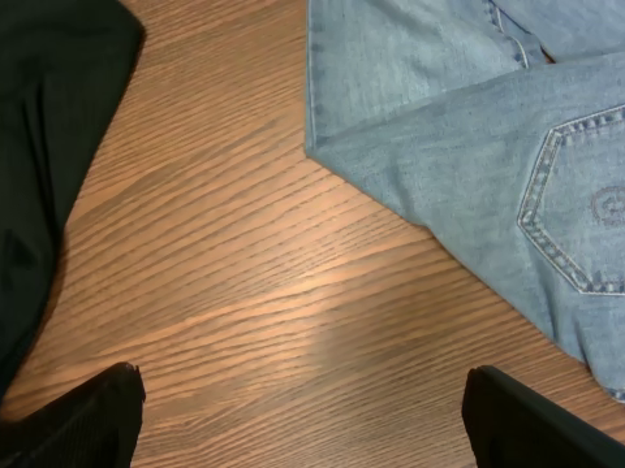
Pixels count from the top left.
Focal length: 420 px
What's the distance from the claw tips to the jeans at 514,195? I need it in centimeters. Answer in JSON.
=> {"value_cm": 24.0}
